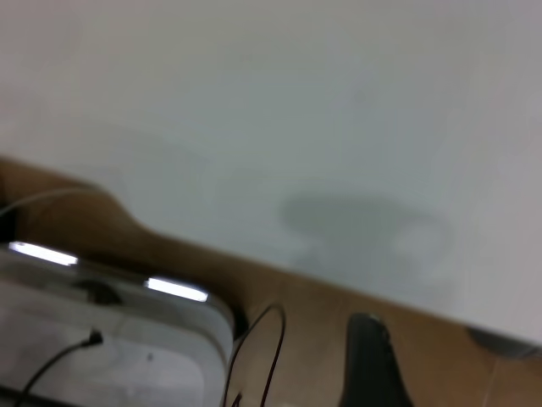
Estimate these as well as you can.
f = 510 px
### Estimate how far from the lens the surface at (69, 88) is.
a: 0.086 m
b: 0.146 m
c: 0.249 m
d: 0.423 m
d: 0.423 m

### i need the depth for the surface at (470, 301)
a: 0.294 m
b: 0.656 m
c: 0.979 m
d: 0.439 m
d: 0.439 m

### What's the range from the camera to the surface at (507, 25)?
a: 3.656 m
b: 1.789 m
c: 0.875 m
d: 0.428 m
d: 0.428 m

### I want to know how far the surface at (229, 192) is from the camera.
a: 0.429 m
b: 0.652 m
a: 0.429 m

